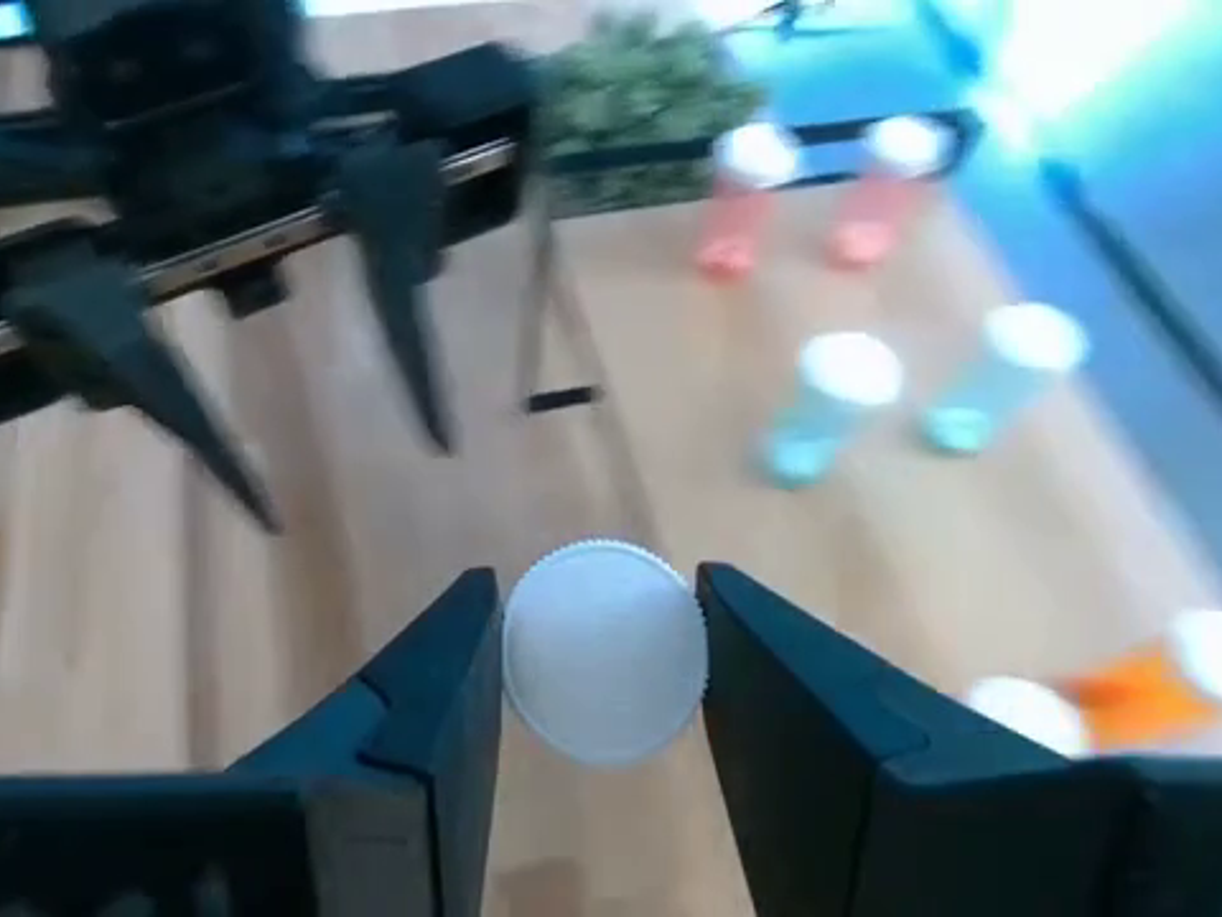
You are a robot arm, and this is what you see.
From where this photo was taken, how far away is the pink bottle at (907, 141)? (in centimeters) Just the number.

31.7

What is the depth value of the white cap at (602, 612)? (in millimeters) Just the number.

100

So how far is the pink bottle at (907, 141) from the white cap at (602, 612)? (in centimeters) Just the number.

29.4

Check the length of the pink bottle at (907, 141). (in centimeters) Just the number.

6.6

